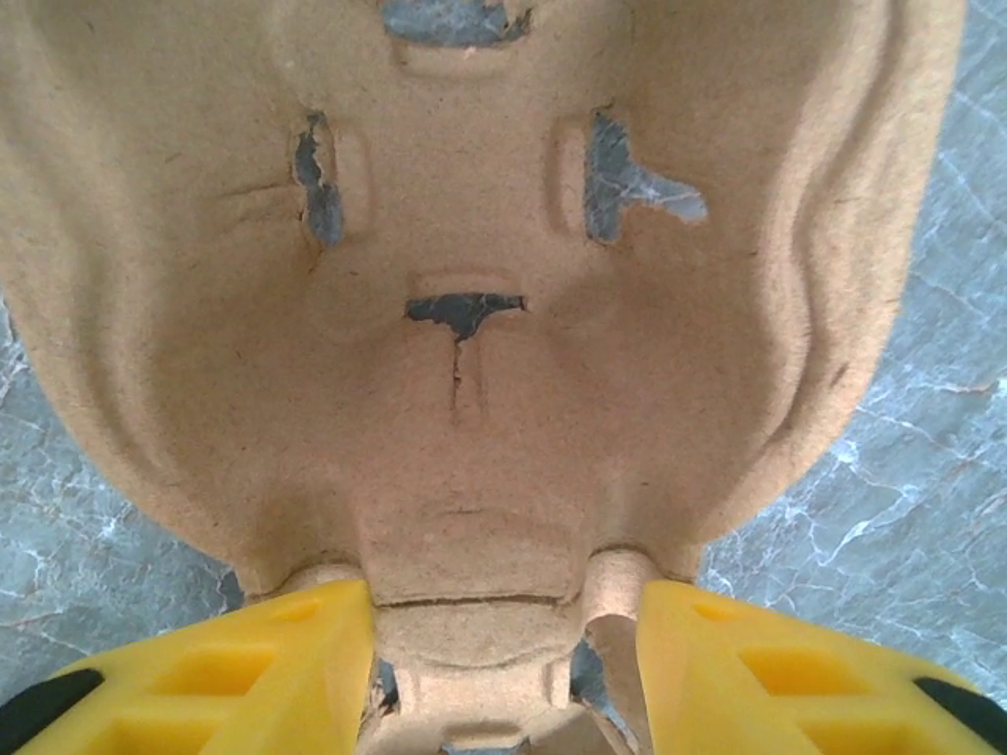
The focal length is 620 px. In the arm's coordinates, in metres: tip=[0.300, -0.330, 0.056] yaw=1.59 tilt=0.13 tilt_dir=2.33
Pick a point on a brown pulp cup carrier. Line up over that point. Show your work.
Brown pulp cup carrier: pixel (480, 408)
Spot straight below the gripper: (503, 607)
Error right in the picture: about -0.002 m
Error up in the picture: about 0.029 m
Picture right, in the arm's axes = (cos(yaw), sin(yaw)) = (cos(1.59), sin(1.59)) = (-0.019, 1.000)
Picture up, in the arm's axes = (-sin(yaw), cos(yaw)) = (-1.000, -0.019)
Move = error right * picture right + error up * picture up = -0.002 * (-0.019, 1.000) + 0.029 * (-1.000, -0.019) = (-0.029, -0.003) m
New position = tip + move = (0.300, -0.330) + (-0.029, -0.003) = (0.271, -0.333) m
Length of the move = sqrt((-0.029)^2 + (-0.003)^2) = 0.029 m
Lined up already (within 0.02 m)? 0.029 >= 0.02, so no
